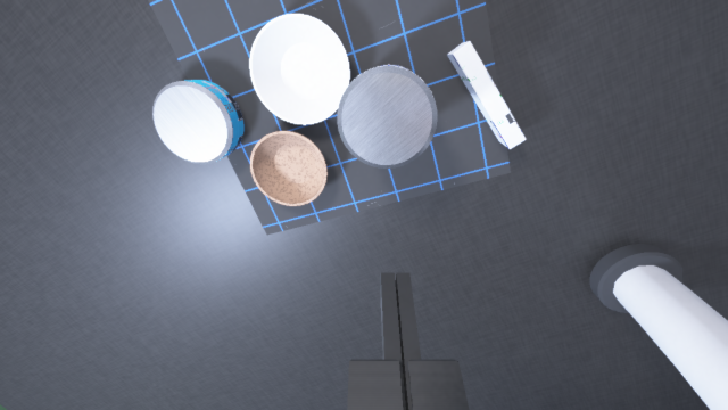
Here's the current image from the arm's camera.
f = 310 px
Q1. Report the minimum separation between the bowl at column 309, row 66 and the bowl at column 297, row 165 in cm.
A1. 0.9

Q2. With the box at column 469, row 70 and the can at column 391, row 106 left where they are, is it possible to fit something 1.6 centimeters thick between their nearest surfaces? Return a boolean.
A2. true

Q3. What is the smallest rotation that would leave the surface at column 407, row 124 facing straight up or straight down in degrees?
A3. 0

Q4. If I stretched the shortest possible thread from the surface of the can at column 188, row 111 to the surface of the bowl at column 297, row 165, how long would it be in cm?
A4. 2.2

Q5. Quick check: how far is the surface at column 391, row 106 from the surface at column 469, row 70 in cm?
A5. 10.1

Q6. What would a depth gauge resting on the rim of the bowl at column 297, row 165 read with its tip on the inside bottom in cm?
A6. 2.5

